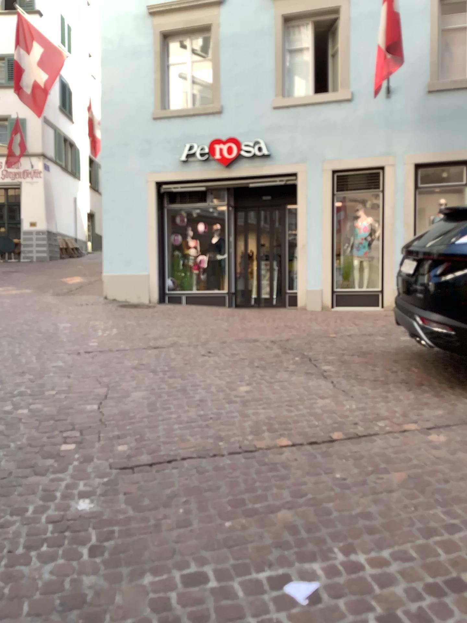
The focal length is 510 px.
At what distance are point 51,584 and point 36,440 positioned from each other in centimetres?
147

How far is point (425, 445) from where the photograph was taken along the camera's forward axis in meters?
3.23

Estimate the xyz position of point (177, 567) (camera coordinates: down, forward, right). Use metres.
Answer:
(1.05, 2.10, -0.23)

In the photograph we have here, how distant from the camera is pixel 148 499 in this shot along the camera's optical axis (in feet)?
8.69

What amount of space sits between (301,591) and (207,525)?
1.97ft

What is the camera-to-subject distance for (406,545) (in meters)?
2.21

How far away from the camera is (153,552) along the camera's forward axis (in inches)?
86.7

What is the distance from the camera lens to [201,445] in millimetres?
3293

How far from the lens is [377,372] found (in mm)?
4836

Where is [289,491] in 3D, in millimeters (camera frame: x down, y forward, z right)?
(956, 2699, 289)

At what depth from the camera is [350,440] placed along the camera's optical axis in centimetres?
333

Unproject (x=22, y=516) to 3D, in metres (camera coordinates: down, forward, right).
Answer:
(0.99, 2.47, -1.02)

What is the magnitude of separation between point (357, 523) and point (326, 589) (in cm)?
49

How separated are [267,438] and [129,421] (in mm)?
1013

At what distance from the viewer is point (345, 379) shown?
15.2ft

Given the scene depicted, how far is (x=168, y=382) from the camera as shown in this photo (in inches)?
180
